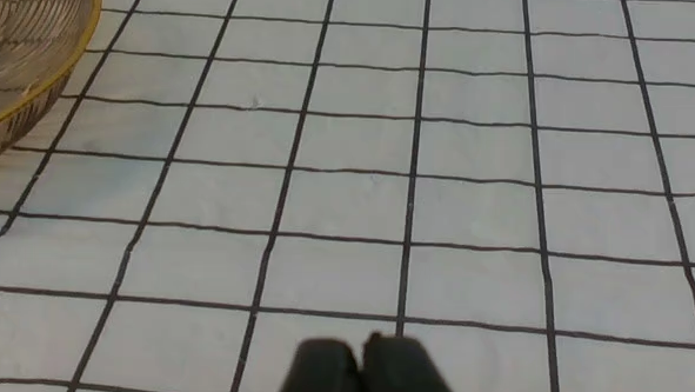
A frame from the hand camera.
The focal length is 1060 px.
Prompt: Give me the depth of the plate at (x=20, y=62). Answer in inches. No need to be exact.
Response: 18 inches

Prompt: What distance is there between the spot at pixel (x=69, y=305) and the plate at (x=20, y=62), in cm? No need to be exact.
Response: 15 centimeters

